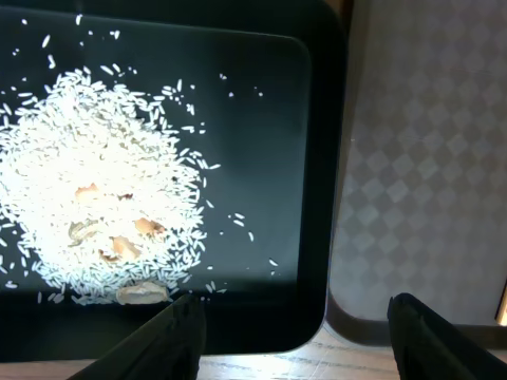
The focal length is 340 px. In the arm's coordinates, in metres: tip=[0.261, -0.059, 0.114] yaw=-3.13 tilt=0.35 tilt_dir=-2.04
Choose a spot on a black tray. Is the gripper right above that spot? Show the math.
Black tray: at (266, 41)
Spot straight below the gripper: (260, 215)
Error right in the image ≈ 0.003 m
Error up in the image ≈ 0.103 m
Image right, in the arm's axes = (cos(yaw), sin(yaw)) = (cos(-3.13), sin(-3.13)) = (-1.000, -0.012)
Image up, in the arm's axes = (-sin(yaw), cos(yaw)) = (0.012, -1.000)
Move = error right * image right + error up * image up = 0.003 * (-1.000, -0.012) + 0.103 * (0.012, -1.000) = (-0.002, -0.103) m
New position = tip + move = (0.261, -0.059) + (-0.002, -0.103) = (0.259, -0.162) m
Distance to move = sqrt((-0.002)^2 + (-0.103)^2) = 0.103 m
Lined up (within 0.02 m)? 0.103 >= 0.02, so no
